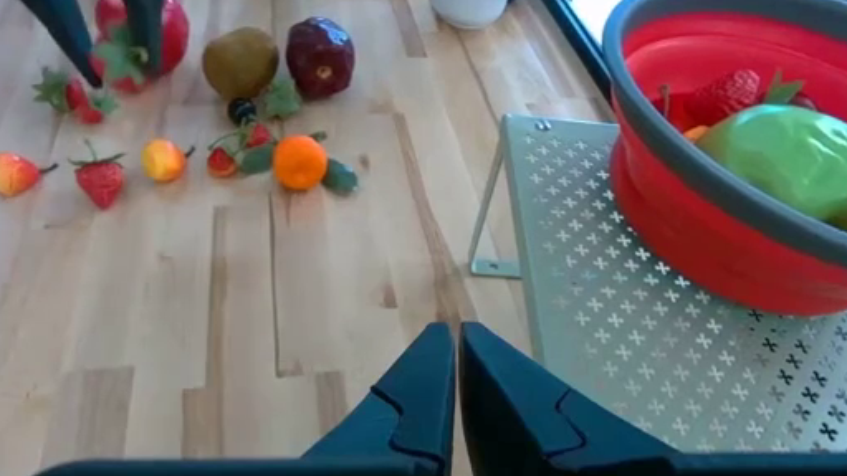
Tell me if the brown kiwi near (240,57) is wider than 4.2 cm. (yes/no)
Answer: Yes.
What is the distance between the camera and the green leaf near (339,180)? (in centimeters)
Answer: 44.9 cm.
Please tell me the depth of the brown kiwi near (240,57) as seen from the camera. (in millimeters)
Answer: 477 mm.
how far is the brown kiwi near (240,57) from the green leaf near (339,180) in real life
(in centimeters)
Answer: 15.0 cm.
